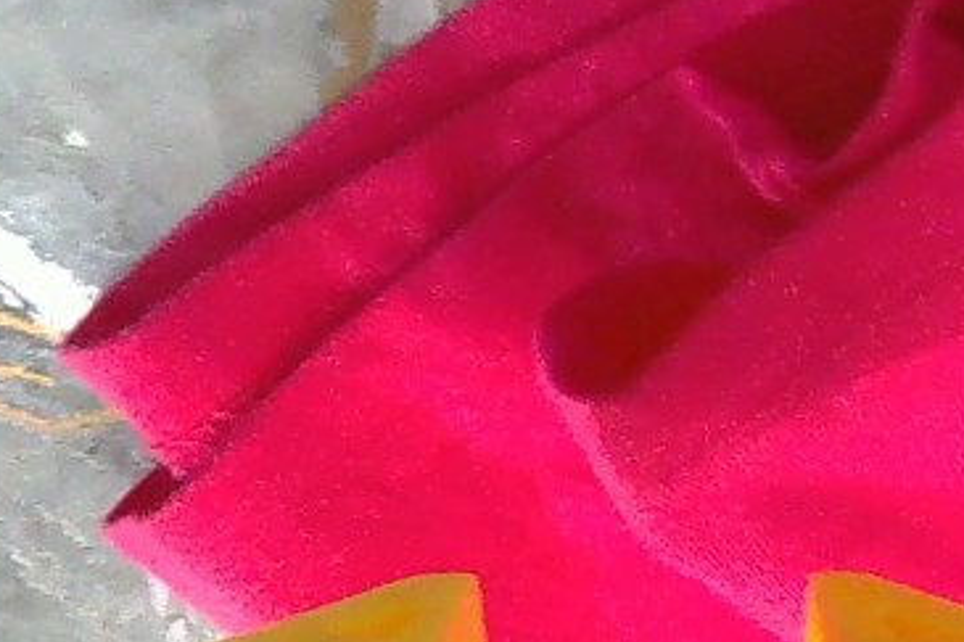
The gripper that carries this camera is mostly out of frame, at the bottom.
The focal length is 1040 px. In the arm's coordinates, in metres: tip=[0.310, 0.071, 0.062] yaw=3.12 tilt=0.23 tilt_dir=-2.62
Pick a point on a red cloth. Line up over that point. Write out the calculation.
Red cloth: at (941, 202)
Going straight down, the gripper lands at: (608, 516)
Offset right in the image ≈ 0.036 m
Offset up in the image ≈ 0.032 m
Image right, in the arm's axes = (cos(yaw), sin(yaw)) = (cos(3.12), sin(3.12)) = (-1.000, 0.022)
Image up, in the arm's axes = (-sin(yaw), cos(yaw)) = (-0.022, -1.000)
Move = offset right · image right + offset up · image up = 0.036 · (-1.000, 0.022) + 0.032 · (-0.022, -1.000) = (-0.037, -0.031) m
New position = tip + move = (0.310, 0.071) + (-0.037, -0.031) = (0.273, 0.040) m
Length of the move = √((-0.037)² + (-0.031)²) = 0.048 m
Lined up to begin with (within 0.02 m)? 0.048 ≥ 0.02, so no
